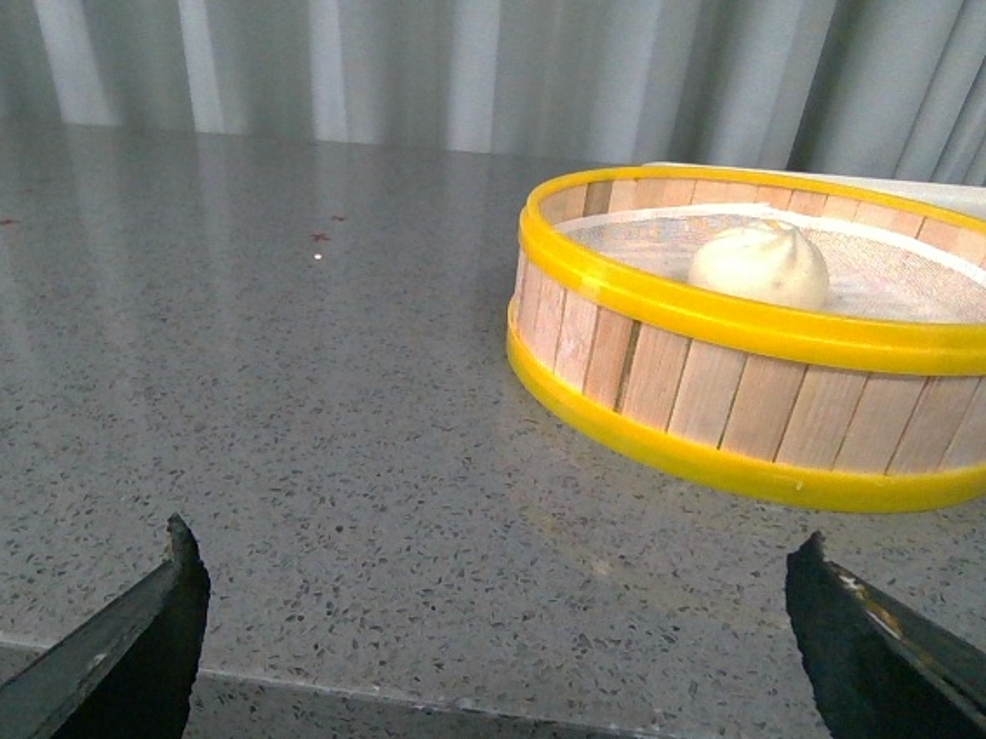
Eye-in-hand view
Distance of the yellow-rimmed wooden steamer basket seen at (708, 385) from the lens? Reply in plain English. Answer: The photo places the yellow-rimmed wooden steamer basket seen at (708, 385) at a depth of 23 centimetres.
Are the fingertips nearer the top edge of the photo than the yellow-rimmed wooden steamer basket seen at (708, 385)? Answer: No.
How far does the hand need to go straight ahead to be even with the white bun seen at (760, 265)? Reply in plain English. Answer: The forward distance from the fingertips along the gripper's pointing direction to the white bun seen at (760, 265) is 20 centimetres.
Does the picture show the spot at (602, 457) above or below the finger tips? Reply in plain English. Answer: In the picture, the spot at (602, 457) is above the finger tips.
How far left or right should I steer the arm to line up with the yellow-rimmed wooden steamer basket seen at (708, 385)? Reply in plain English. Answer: The lateral move that lines the hand up with the yellow-rimmed wooden steamer basket seen at (708, 385) is 8 centimetres right.
